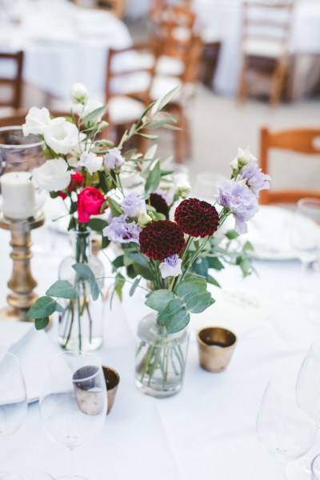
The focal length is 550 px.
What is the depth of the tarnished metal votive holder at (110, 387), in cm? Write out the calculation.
Endpoints: (103, 366), (108, 414)
True span ≈ 7.8 cm
Span in pixels = √((108 - 103)² + (414 - 366)²) = 48 px
Depth = focal length × true span / span in pixels = 550 × 7.8 / 48 = 89.4 cm
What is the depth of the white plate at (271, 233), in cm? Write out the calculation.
Endpoints: (271, 206), (271, 260)
True span ≈ 15.0 cm
Span in pixels = 260 - 206 = 54 px
Depth = focal length × true span / span in pixels = 550 × 15.0 / 54 = 152.8 cm
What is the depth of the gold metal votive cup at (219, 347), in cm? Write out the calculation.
Endpoints: (216, 326), (216, 372)
True span ≈ 8.5 cm
Span in pixels = 372 - 326 = 46 px
Depth = focal length × true span / span in pixels = 550 × 8.5 / 46 = 101.6 cm
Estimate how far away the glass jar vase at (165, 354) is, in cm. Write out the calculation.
Endpoints: (155, 313), (146, 394)
True span ≈ 13.8 cm
Span in pixels = √((155 - 146)² + (394 - 313)²) = 81 px
Depth = focal length × true span / span in pixels = 550 × 13.8 / 81 = 93.7 cm
